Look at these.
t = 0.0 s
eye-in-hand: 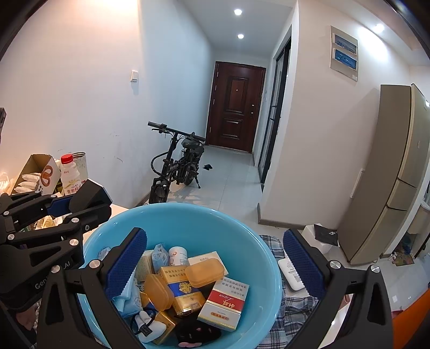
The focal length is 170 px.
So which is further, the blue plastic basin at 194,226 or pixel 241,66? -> pixel 241,66
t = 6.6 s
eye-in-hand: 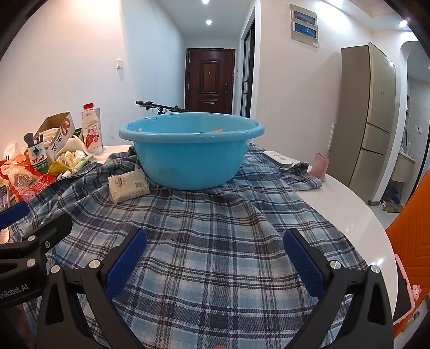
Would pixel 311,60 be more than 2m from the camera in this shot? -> no
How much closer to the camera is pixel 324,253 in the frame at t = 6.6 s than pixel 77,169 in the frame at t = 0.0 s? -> 0.17m
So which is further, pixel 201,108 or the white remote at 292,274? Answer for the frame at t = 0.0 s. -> pixel 201,108
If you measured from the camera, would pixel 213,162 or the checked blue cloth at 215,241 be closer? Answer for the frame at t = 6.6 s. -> the checked blue cloth at 215,241
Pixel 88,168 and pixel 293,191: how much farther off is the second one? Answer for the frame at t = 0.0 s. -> about 0.58m
